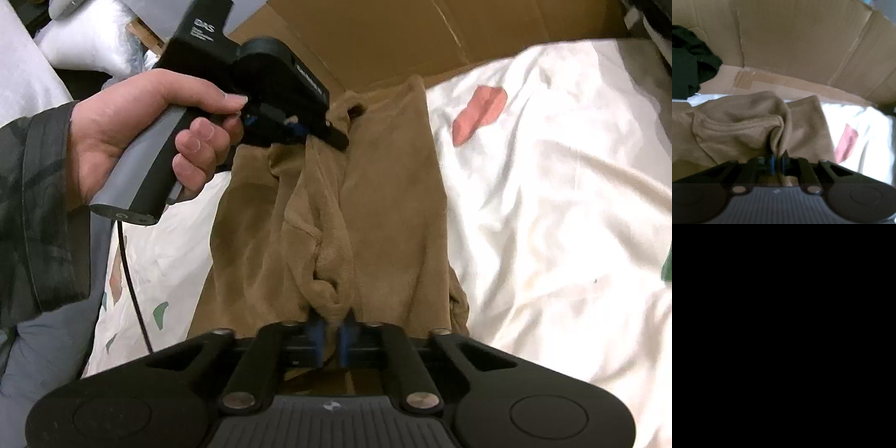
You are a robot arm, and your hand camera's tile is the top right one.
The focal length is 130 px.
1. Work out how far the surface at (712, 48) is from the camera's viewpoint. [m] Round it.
Depth: 0.24 m.
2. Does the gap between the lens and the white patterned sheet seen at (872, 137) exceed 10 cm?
yes
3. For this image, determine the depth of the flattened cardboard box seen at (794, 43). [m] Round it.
That's 0.21 m.
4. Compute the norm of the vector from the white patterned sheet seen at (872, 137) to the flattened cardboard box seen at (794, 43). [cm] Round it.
~24 cm
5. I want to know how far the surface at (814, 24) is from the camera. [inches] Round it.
It's roughly 7 in from the lens.
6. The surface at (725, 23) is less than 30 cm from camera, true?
yes
